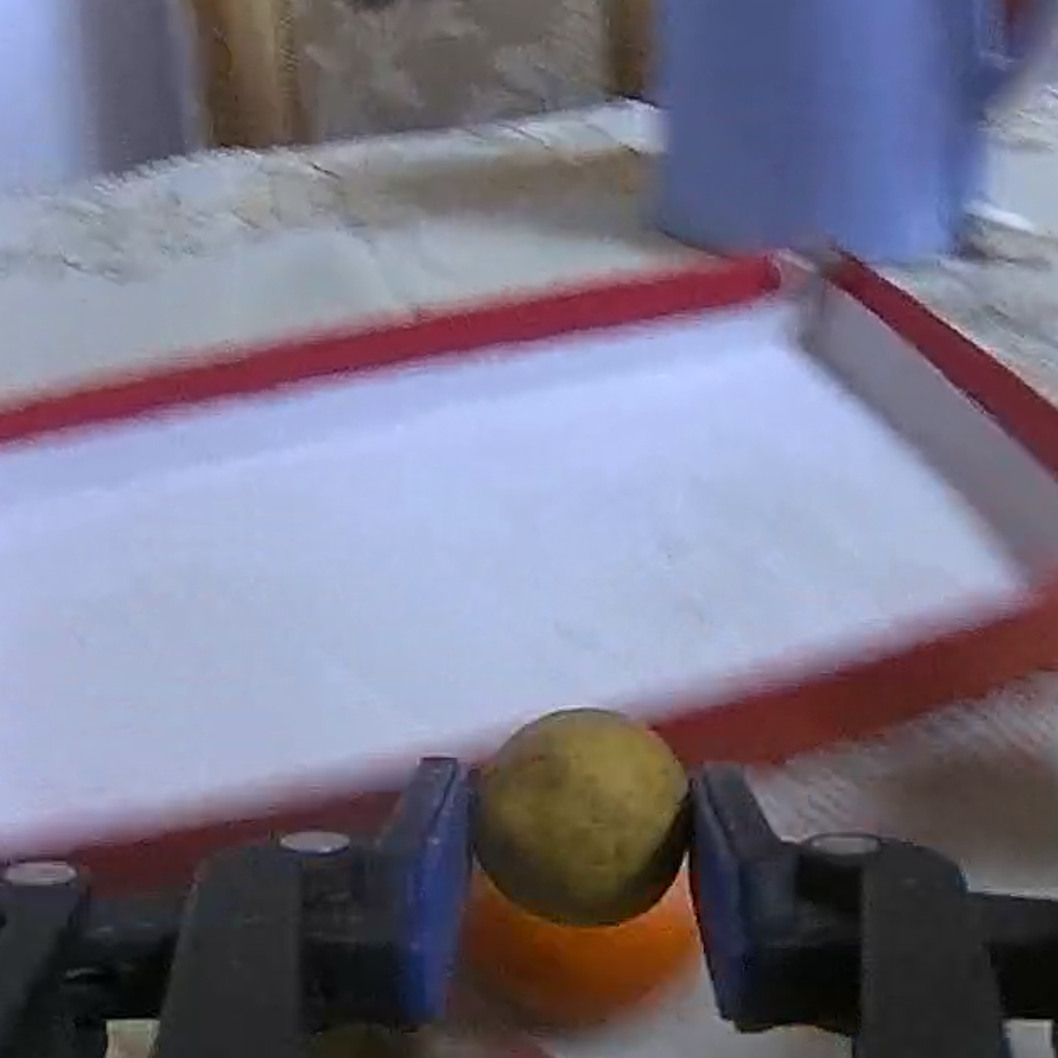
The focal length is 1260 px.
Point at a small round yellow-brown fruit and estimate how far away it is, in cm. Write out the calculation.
Location: (586, 812)
Opposite edges: (572, 923), (593, 711)
Span in the image = √((593 − 572)² + (923 − 711)²) = 213 px
True span ≈ 2.4 cm
Distance = focal length × true span ÷ span in the image = 1260 × 2.4 ÷ 213 = 14.2 cm
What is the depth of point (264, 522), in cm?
34.4
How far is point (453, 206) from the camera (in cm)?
58.9
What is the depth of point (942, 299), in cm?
47.0
